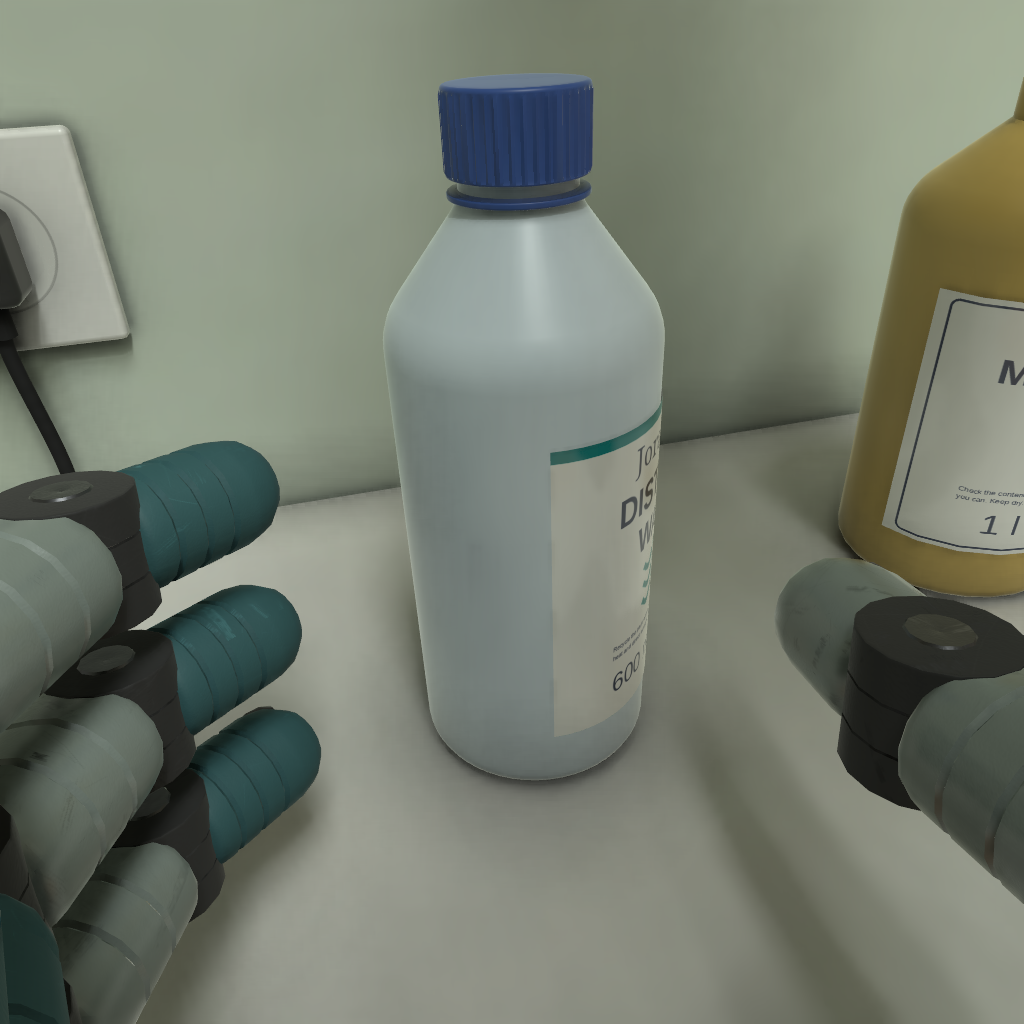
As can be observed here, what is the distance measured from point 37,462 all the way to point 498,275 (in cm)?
28.9

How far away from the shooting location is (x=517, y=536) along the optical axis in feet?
0.699

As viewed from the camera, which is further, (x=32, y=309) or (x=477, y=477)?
(x=32, y=309)

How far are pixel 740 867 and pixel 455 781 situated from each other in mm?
92

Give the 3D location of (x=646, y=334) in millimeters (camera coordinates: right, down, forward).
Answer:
(33, -44, 202)

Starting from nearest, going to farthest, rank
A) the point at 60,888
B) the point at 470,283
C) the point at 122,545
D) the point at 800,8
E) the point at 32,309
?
the point at 60,888 < the point at 122,545 < the point at 470,283 < the point at 32,309 < the point at 800,8

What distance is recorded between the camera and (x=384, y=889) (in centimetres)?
23.9

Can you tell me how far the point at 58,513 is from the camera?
144mm

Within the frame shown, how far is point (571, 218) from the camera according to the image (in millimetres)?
195

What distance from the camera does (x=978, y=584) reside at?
33.2 centimetres

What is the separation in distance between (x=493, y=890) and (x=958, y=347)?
0.240 meters

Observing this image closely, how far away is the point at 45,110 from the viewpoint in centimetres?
31.1

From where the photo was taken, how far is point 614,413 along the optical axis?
7.93 inches

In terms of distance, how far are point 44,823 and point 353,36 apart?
306mm

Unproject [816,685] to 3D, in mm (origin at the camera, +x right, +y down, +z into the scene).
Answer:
(67, 38, 180)

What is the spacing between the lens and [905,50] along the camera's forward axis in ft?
1.254

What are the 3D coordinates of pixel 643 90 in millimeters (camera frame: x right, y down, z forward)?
(58, -186, 362)

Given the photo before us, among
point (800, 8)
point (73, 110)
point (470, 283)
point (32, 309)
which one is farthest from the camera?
point (800, 8)

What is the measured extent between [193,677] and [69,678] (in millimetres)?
23

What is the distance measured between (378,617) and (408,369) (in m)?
0.164

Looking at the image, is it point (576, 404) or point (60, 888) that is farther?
point (576, 404)

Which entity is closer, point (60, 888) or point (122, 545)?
point (60, 888)

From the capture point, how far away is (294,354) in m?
0.384
